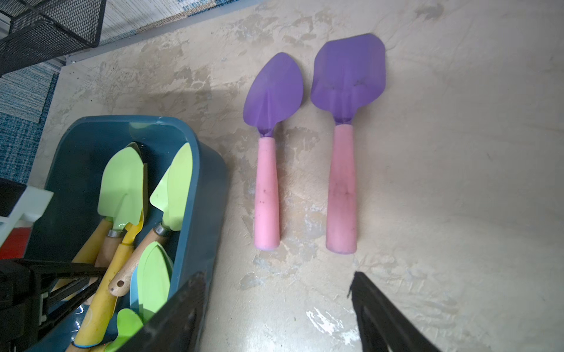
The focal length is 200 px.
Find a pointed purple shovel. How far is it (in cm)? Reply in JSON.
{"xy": [275, 96], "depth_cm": 20.7}
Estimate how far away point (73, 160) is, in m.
0.270
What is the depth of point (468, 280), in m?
0.145
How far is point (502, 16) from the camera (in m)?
0.165
